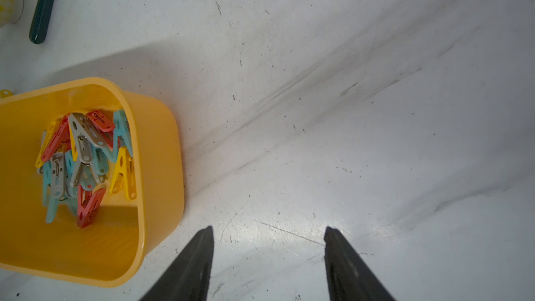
| the yellow box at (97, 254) depth estimate (inches) | 8.3 |
| the yellow box side-to-side offset from the gripper axis (inches; positive means right) | -7.1 |
| Image vertical correction to aim the fingers at the yellow box | down |
